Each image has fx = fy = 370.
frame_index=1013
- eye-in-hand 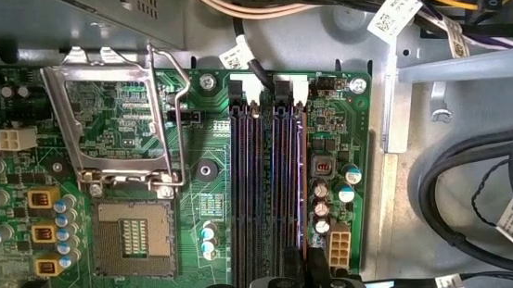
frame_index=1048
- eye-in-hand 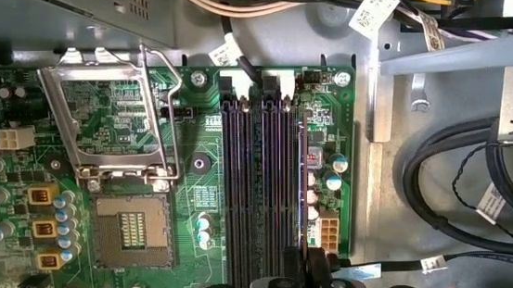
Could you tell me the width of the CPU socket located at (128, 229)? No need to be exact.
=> 42 mm
